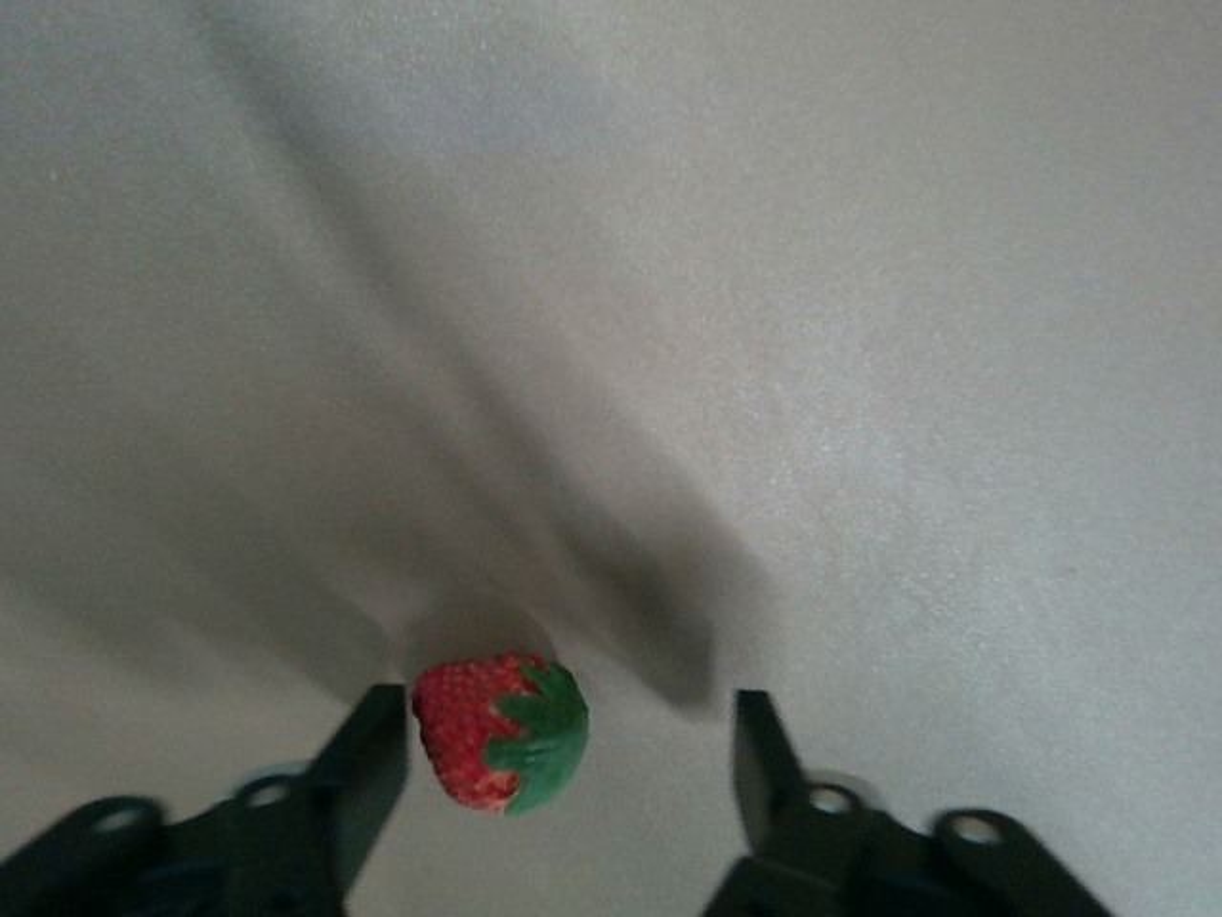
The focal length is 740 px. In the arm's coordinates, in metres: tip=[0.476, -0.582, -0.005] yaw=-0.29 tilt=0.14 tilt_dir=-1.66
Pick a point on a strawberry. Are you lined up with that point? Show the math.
Strawberry: pixel (501, 734)
Spot straight below the gripper: (570, 746)
Offset right in the image ≈ -0.012 m
Offset up in the image ≈ 0.019 m
Image right, in the arm's axes = (cos(yaw), sin(yaw)) = (cos(-0.29), sin(-0.29)) = (0.958, -0.286)
Image up, in the arm's axes = (-sin(yaw), cos(yaw)) = (0.286, 0.958)
Move = offset right × image right + offset up × image up = -0.012 × (0.958, -0.286) + 0.019 × (0.286, 0.958) = (-0.006, 0.022) m
New position = tip + move = (0.476, -0.582) + (-0.006, 0.022) = (0.470, -0.560) m
Distance to move = √((-0.006)² + 0.022²) = 0.023 m
Lined up (within 0.02 m)? 0.023 ≥ 0.02, so no
